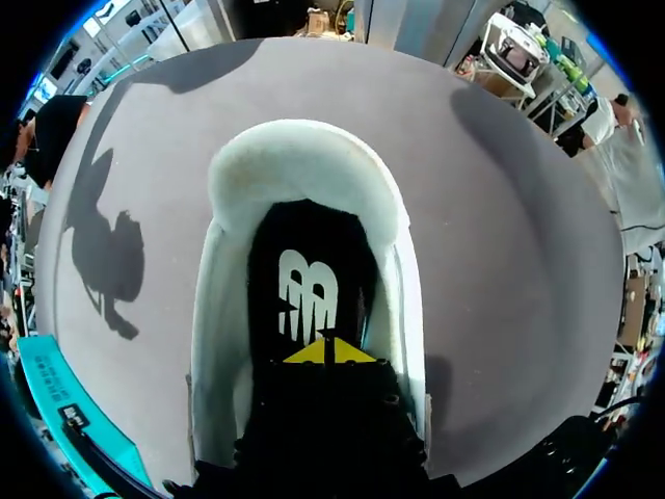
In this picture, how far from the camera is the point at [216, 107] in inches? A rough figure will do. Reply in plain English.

I'd estimate 7 in.

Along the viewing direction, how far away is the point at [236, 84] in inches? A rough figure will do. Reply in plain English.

7 in or so.

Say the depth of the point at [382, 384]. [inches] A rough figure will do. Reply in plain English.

Roughly 3 in.

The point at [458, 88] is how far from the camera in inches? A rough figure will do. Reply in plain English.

It's 7 in away.

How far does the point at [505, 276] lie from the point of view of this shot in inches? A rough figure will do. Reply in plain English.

I'd say 6 in.

